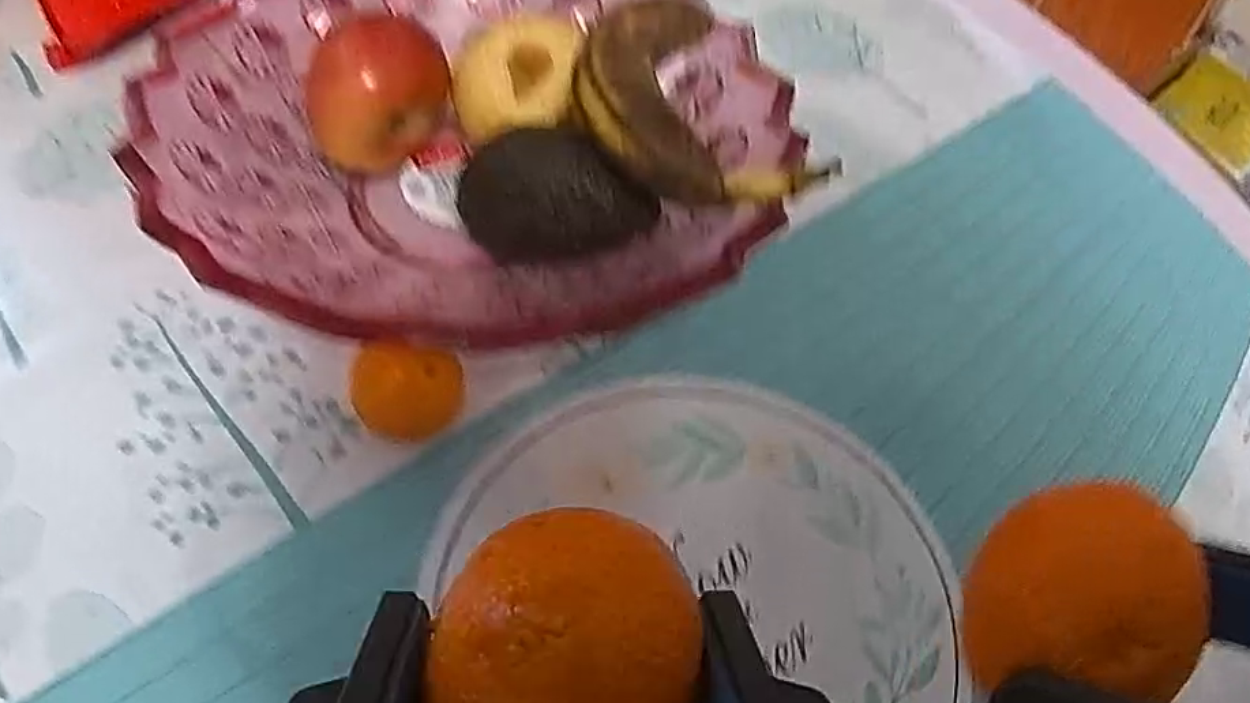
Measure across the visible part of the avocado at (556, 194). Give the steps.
Actual size: about 5.1 cm
Edge pixels: (543, 128), (569, 258)
Size in the image = sqrt((569 - 543)^2 + (258 - 128)^2) = 133 px
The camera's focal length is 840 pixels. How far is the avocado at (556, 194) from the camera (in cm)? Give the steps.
Depth = focal length * actual size / size in the image = 840 * 5.1 / 133 = 32.2 cm
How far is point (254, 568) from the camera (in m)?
0.273
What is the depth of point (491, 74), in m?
0.338
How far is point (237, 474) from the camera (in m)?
0.290
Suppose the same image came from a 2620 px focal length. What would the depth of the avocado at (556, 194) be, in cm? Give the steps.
Depth = focal length * actual size / size in the image = 2620 * 5.1 / 133 = 100.5 cm
